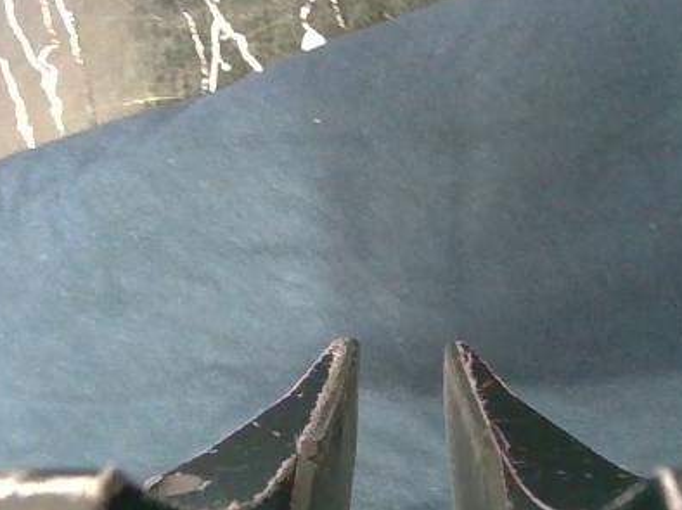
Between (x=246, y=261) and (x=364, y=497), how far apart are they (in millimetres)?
75

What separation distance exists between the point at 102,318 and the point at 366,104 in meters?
0.105

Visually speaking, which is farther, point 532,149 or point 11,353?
point 11,353

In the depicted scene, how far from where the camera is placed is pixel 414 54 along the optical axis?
0.515ft

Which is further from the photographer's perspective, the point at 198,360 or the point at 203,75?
the point at 198,360

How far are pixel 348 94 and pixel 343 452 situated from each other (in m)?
0.087

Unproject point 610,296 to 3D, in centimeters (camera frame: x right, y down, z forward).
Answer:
(6.3, 1.0, 15.4)

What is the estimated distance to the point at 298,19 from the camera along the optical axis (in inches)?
6.49

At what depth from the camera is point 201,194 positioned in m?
0.186

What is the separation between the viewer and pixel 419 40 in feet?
0.510

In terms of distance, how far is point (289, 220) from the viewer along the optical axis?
0.179 meters

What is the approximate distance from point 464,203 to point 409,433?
6.5 centimetres

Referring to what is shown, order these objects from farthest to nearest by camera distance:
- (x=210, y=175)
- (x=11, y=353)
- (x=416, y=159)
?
(x=11, y=353), (x=210, y=175), (x=416, y=159)

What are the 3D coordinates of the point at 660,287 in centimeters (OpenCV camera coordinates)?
(7.4, 0.8, 15.0)

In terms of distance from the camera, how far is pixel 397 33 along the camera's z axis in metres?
0.157

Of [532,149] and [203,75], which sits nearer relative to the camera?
[532,149]

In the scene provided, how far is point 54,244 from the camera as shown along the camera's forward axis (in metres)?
0.209

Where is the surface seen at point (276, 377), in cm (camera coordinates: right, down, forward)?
(-1.8, 3.5, 19.3)

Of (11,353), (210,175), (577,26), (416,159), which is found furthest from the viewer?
(11,353)

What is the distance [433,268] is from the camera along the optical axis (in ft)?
0.552

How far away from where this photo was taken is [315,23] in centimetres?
16.4

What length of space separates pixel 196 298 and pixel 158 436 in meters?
0.050
